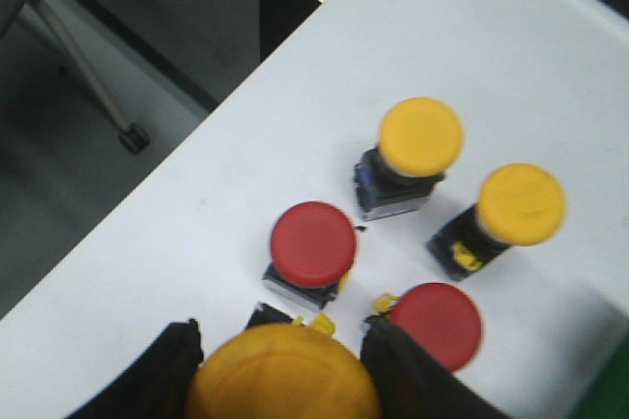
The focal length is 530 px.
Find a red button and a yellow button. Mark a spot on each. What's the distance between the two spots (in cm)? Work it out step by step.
Red button: at (313, 236), depth ≈ 22.6 cm
Yellow button: at (422, 136), depth ≈ 24.0 cm
Offset in the image plane ≈ 6.7 cm
Depth offset = 24.0 - 22.6 = 1.4 cm
Distance = √(offset in the image plane² + depth offset²) = √(6.7² + 1.4²) = 6.8 cm
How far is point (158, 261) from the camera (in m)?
0.30
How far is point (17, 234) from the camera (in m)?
1.07
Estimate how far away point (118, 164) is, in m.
1.11
